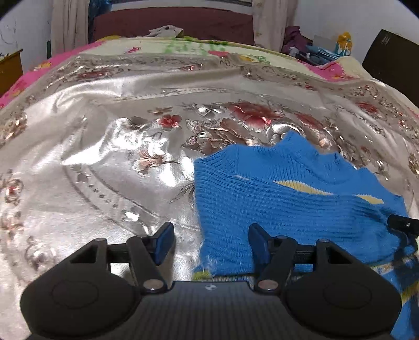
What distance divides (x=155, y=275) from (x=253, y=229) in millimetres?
87

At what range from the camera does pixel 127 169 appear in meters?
0.21

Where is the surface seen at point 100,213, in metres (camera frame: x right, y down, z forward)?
(-0.107, 0.030, 0.167)

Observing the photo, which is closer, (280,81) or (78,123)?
(78,123)

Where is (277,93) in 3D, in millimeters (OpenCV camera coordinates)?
(176, -234, 456)

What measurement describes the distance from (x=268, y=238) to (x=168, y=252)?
0.09m

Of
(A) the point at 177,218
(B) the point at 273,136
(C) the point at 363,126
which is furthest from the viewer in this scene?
(C) the point at 363,126

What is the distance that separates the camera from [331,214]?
179mm

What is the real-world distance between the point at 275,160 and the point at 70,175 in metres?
0.25

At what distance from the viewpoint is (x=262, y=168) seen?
22.9cm

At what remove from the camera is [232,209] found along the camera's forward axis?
7.31 inches

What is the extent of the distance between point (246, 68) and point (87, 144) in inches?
20.53

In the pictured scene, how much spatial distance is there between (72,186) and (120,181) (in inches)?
2.29

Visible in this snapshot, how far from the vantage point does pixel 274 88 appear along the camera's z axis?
48.2 centimetres

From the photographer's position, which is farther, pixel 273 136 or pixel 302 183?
pixel 273 136

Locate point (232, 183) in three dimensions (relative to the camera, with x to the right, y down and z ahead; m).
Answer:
(0.023, 0.002, 0.205)

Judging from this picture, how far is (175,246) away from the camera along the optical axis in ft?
0.54

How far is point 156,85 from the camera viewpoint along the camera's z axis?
0.36 meters

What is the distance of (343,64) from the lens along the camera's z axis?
840mm

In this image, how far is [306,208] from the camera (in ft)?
0.61

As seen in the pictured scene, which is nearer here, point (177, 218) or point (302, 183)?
point (177, 218)

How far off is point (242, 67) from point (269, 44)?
1426 mm

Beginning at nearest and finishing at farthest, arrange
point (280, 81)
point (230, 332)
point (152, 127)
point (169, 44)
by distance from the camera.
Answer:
point (230, 332) → point (152, 127) → point (280, 81) → point (169, 44)
